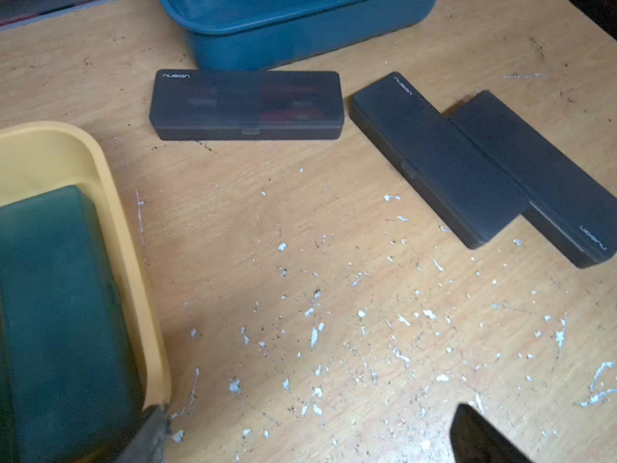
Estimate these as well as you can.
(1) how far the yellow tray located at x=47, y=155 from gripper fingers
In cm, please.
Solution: 28.7 centimetres
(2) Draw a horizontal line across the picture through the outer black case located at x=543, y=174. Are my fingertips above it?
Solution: no
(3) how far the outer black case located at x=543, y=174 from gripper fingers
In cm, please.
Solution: 34.5 centimetres
